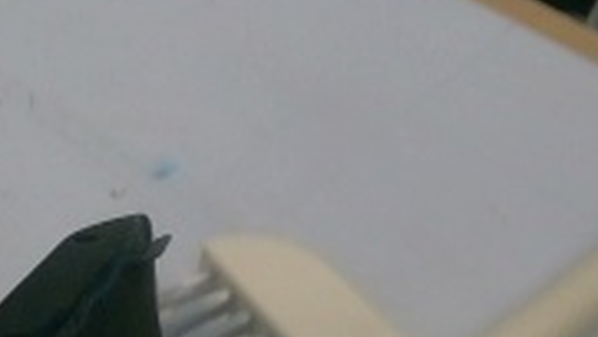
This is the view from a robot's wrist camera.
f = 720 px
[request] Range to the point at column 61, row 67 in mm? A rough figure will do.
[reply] About 312 millimeters.
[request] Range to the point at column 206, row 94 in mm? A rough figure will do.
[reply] About 320 millimeters.
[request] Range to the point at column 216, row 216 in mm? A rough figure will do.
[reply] About 262 millimeters.
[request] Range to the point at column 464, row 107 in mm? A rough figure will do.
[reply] About 361 millimeters.
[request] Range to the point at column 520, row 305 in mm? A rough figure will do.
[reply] About 262 millimeters.
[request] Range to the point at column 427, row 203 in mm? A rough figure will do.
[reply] About 295 millimeters.
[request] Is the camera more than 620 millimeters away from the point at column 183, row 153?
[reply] No.
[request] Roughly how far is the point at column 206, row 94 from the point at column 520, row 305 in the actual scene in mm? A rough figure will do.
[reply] About 159 millimeters.
